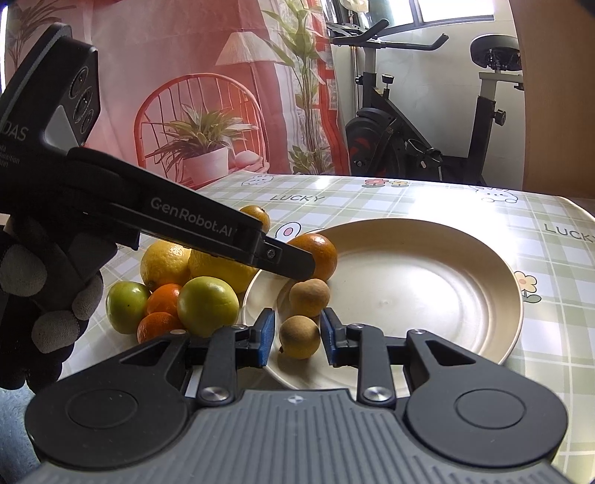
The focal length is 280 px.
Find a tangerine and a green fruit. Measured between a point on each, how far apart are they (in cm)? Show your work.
Tangerine: at (317, 244), depth ≈ 21.5 cm
Green fruit: at (126, 298), depth ≈ 20.2 cm
Offset in the image plane ≈ 16.6 cm
Depth offset = 21.5 − 20.2 = 1.3 cm
Straight-line distance = √(offset in the image plane² + depth offset²) = √(16.6² + 1.3²) = 16.7 cm
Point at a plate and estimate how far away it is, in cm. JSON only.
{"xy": [404, 274], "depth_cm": 22.1}
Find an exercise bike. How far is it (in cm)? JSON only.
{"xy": [385, 145], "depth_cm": 111.2}
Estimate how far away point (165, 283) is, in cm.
22.5
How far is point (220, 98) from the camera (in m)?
0.73
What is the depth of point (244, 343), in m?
0.10
